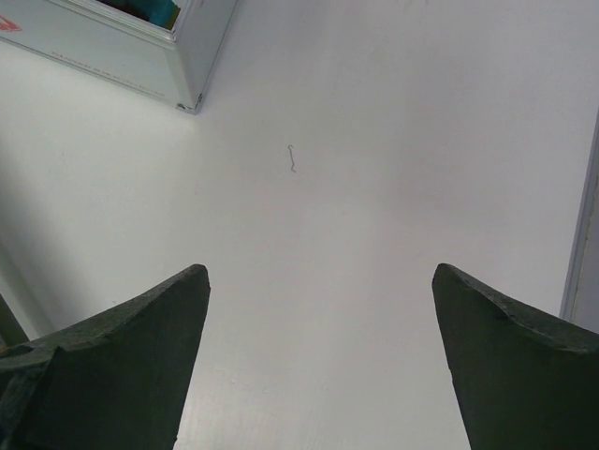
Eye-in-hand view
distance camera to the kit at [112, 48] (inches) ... 9.0
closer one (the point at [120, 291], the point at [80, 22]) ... point at [80, 22]
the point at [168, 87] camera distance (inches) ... 10.4
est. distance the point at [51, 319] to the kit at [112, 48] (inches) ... 7.3
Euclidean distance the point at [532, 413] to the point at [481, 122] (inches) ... 12.8
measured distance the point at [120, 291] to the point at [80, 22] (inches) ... 6.8
